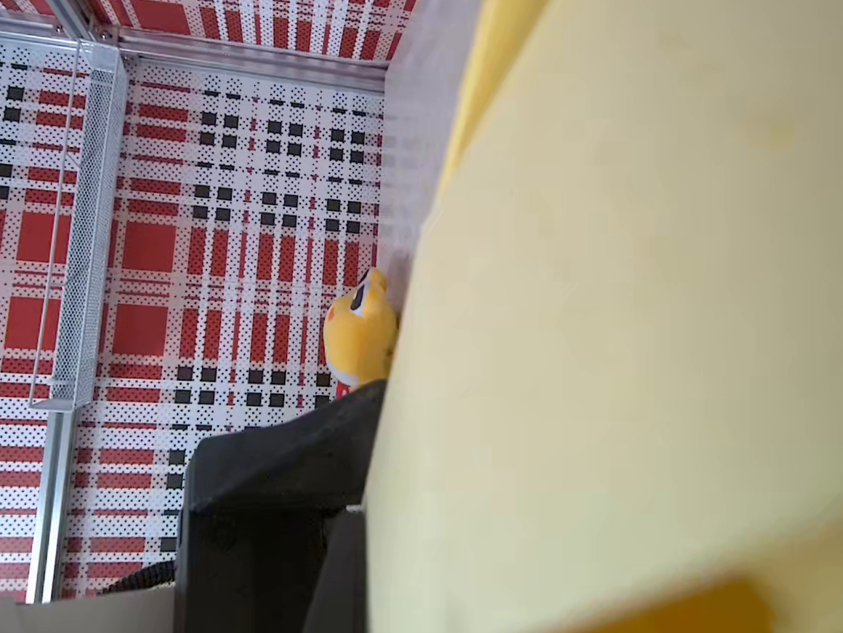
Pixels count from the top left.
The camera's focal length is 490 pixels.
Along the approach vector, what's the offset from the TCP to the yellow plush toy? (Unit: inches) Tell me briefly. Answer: Close to 14.4 inches.
